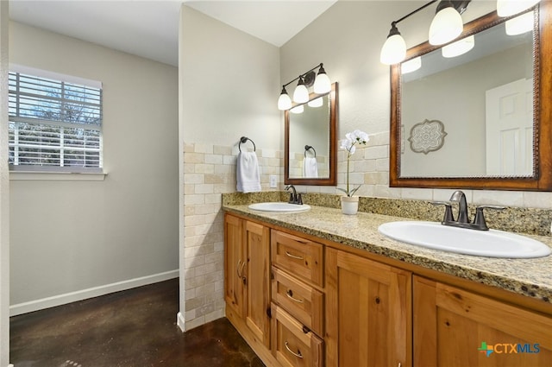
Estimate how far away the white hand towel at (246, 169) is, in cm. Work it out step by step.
Endpoints: (247, 151), (248, 192)
Real size: about 35.5 cm
Apparent size = sqrt((248 - 247)^2 + (192 - 151)^2) = 41 px
Focal length: about 220 px
Distance from the camera = focal length * real size / apparent size = 220 * 35.5 / 41 = 190.5 cm
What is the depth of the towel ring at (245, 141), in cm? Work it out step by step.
Endpoints: (238, 144), (255, 144)
Real size: about 15.7 cm
Apparent size = 255 - 238 = 17 px
Distance from the camera = focal length * real size / apparent size = 220 * 15.7 / 17 = 203.2 cm
